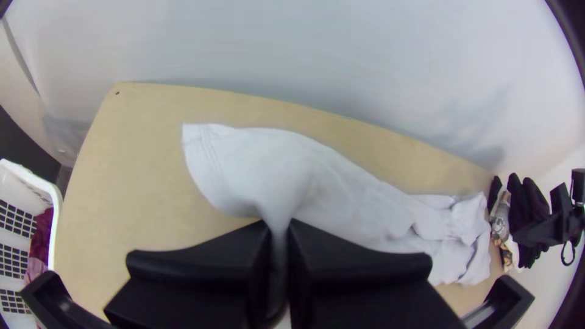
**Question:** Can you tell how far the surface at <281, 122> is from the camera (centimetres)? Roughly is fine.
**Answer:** 32 centimetres

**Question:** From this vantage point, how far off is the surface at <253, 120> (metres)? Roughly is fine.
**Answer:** 0.31 metres

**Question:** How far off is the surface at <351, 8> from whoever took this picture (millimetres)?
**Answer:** 201 millimetres

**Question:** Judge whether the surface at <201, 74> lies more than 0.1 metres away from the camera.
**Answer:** Yes

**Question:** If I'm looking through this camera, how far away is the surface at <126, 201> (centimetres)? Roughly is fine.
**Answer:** 23 centimetres

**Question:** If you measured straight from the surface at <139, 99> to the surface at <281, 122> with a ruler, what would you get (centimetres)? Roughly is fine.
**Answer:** 25 centimetres

